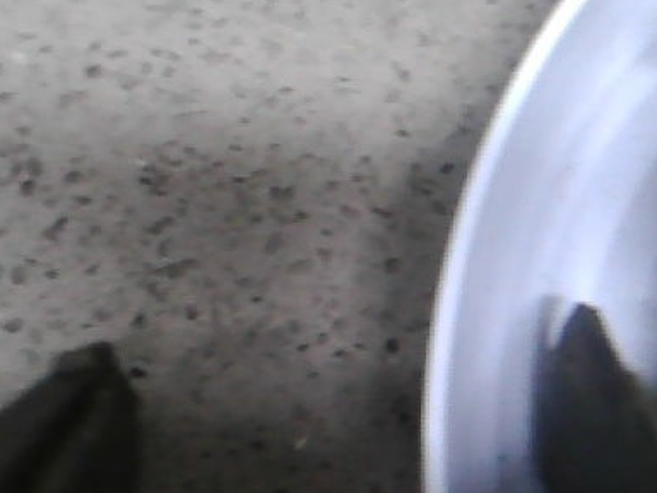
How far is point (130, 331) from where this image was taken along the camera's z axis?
0.133 metres

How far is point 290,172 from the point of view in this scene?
0.141 meters

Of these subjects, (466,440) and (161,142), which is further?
(161,142)

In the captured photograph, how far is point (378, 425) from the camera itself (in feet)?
0.439

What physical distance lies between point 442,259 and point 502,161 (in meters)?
0.031

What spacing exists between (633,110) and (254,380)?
2.97 inches

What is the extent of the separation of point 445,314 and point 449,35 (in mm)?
62

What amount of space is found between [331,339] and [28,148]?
5.7 centimetres

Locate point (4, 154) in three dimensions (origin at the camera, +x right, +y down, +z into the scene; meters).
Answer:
(-0.052, -0.015, 0.136)

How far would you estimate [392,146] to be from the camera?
14.3cm

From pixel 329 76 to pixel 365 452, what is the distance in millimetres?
63

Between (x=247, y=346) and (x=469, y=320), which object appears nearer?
(x=469, y=320)

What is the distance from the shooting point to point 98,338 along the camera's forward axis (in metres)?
0.132

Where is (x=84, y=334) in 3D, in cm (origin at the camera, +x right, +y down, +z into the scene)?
(-3.8, 1.4, 13.2)

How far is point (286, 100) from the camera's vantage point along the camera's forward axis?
14.3 centimetres

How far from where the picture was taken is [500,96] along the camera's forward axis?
0.147 meters

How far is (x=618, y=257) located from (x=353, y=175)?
0.046 meters

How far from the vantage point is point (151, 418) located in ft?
0.428

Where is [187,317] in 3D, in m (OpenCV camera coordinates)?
(-0.022, 0.011, 0.134)

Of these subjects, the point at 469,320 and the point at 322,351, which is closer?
the point at 469,320

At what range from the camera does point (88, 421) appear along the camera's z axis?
0.100m
